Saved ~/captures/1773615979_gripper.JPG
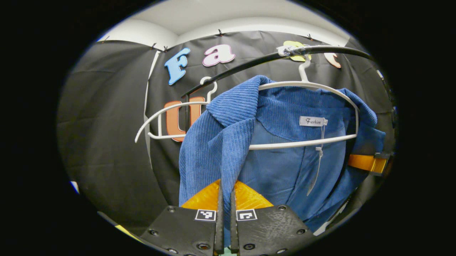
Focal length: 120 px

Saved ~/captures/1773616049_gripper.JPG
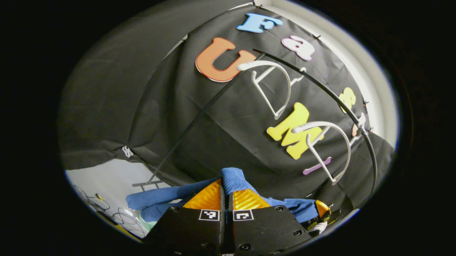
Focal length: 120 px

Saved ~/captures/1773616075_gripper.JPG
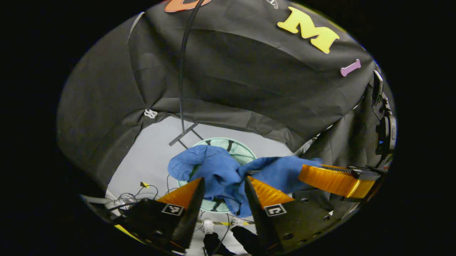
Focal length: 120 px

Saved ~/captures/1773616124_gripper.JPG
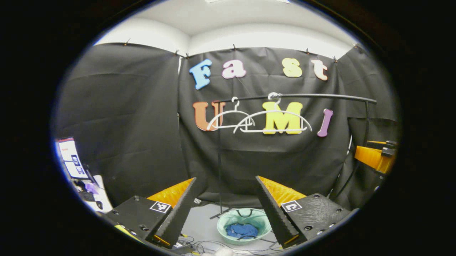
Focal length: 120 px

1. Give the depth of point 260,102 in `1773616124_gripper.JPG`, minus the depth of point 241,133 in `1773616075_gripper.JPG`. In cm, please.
-17.8cm
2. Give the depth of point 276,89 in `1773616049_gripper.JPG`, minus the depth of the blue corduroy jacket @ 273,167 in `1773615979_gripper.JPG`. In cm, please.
35.9cm
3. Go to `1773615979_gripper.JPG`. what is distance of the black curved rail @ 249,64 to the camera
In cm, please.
~18.2cm
